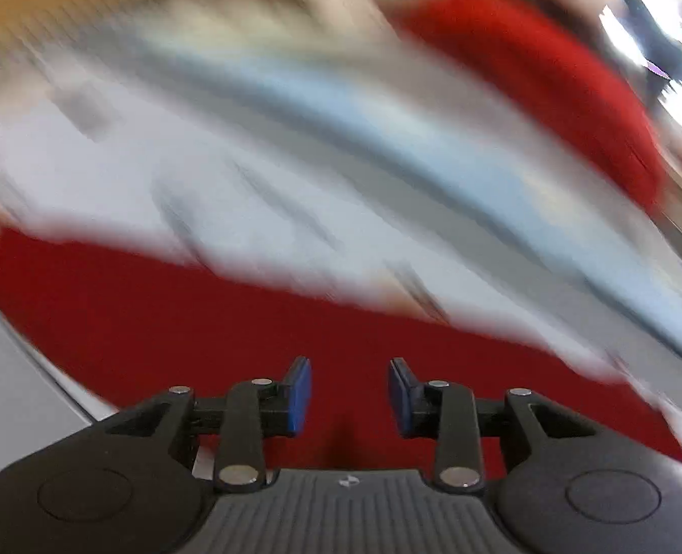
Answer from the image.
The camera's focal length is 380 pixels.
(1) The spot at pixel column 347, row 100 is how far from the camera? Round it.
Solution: 50 cm.
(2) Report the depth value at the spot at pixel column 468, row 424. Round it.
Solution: 8 cm.
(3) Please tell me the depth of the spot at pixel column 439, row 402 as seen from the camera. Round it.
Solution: 10 cm.
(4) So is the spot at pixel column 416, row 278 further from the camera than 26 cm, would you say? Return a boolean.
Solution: True
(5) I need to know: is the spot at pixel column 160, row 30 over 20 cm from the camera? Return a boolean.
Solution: True
